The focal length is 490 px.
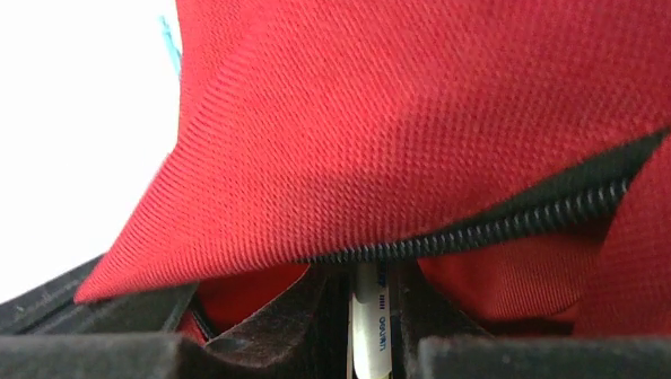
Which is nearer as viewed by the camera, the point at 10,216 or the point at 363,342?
the point at 363,342

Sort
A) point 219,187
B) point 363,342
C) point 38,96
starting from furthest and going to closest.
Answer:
point 38,96, point 363,342, point 219,187

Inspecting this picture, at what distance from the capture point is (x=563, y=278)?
144mm

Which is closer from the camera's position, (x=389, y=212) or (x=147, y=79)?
(x=389, y=212)

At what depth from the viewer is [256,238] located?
95 mm

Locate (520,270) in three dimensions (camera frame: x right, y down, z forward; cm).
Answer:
(5.9, 2.6, 15.1)

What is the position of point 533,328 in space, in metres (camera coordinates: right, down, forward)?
(0.067, 0.047, 0.158)

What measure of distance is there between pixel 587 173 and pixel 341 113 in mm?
42

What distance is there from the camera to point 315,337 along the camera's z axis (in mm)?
80

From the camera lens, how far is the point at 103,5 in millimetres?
599

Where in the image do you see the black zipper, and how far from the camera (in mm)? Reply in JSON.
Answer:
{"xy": [497, 226], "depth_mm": 84}

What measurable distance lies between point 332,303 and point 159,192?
0.045m

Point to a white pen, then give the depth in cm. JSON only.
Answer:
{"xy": [369, 336], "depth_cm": 13.0}

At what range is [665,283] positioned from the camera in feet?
0.252

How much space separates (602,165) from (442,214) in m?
0.027

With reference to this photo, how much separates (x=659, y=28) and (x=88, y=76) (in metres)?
0.638

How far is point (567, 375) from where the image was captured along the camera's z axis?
30 millimetres

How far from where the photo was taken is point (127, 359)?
0.035 metres

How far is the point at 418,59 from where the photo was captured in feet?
0.260
